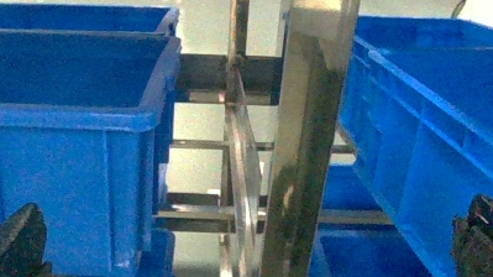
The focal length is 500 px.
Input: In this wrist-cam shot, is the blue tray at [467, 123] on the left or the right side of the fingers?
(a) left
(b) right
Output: b
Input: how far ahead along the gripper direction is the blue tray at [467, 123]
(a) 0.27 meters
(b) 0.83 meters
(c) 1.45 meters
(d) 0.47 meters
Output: a
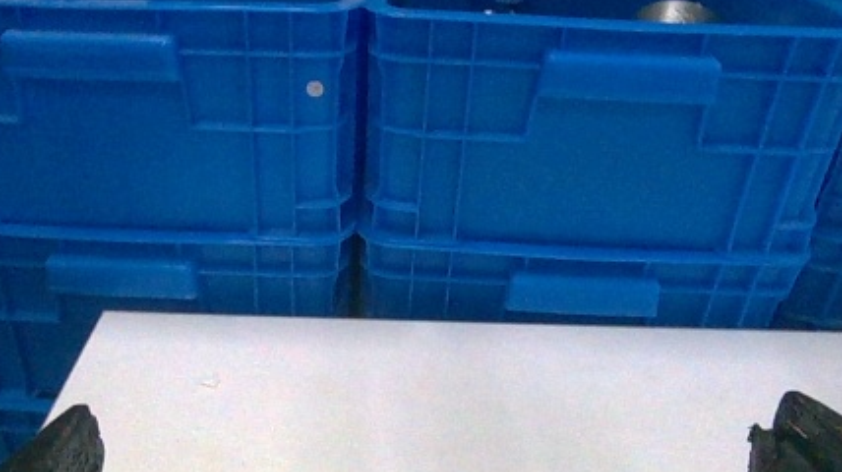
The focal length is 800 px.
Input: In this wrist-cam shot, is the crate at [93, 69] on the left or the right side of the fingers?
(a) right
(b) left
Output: b
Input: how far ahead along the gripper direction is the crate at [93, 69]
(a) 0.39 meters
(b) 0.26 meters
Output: a
